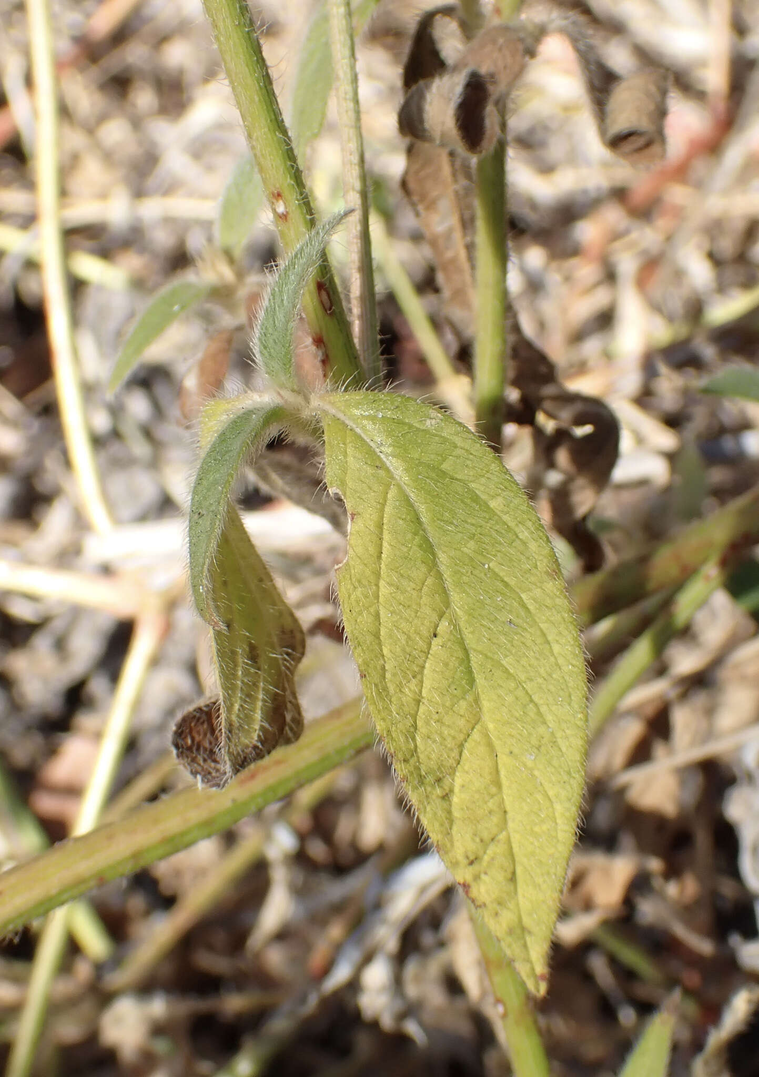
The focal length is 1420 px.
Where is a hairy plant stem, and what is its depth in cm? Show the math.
Location: (491, 293)
Edges: (493, 448), (502, 138)
Span in pixels = √((502 − 493)² + (448 − 138)²) = 310 px
Real span ≈ 3.2 cm
Depth = focal length × real span / span in pixels = 1420 × 3.2 / 310 = 14.7 cm
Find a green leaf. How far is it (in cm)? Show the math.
Location: (465, 655)
Edges: (392, 396), (543, 986)
Span in pixels = √((543 − 392)² + (986 − 396)²) = 609 px
Real span ≈ 4.7 cm
Depth = focal length × real span / span in pixels = 1420 × 4.7 / 609 = 11.0 cm
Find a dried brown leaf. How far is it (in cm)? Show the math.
Location: (444, 226)
Edges: (422, 142), (467, 338)
Span in pixels = √((467 − 422)² + (338 − 142)²) = 201 px
Real span ≈ 2.1 cm
Depth = focal length × real span / span in pixels = 1420 × 2.1 / 201 = 14.8 cm
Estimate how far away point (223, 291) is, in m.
0.15
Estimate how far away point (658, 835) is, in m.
0.19
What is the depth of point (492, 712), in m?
0.11
